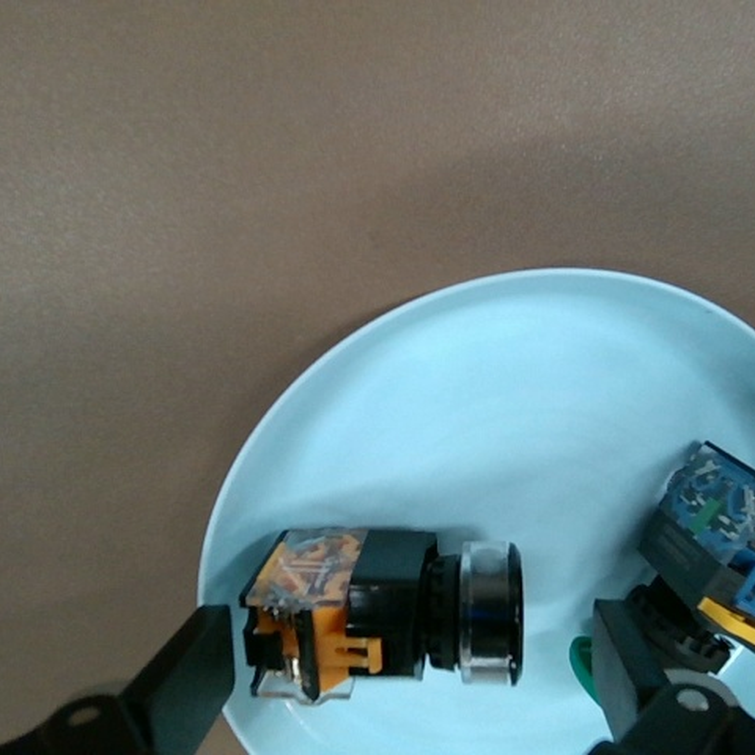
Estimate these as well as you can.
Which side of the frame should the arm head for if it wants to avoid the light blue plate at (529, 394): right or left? Left.
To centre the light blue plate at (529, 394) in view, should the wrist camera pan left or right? Right.
